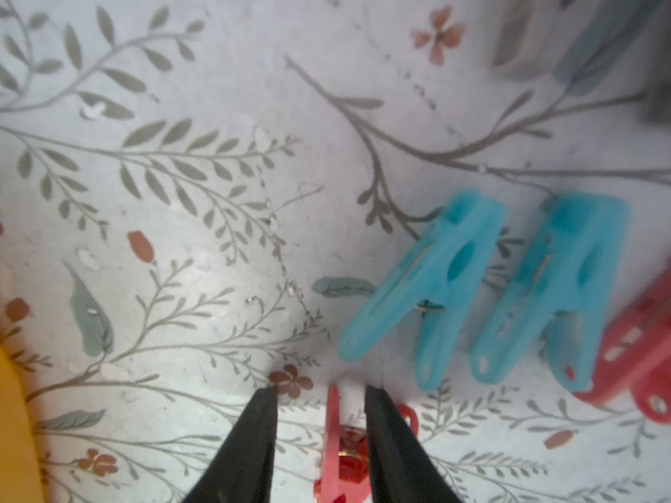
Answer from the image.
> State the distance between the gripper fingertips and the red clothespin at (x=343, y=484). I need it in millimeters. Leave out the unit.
27
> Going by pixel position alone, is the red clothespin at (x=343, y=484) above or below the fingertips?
below
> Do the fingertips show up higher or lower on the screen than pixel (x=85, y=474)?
higher
